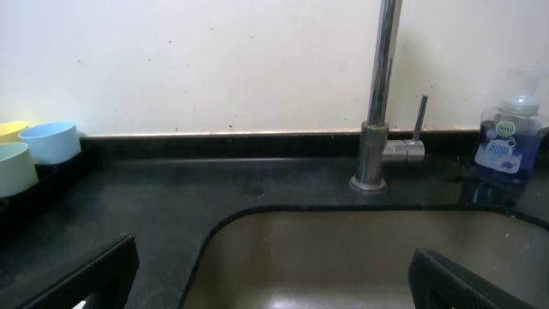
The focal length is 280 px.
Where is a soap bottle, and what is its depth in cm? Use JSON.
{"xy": [513, 125], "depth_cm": 39.2}
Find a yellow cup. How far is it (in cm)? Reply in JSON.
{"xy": [18, 124], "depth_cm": 48.8}
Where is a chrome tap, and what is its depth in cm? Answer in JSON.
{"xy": [380, 149], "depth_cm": 37.8}
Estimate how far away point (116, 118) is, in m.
0.493
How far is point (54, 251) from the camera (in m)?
0.327
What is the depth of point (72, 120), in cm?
49.7
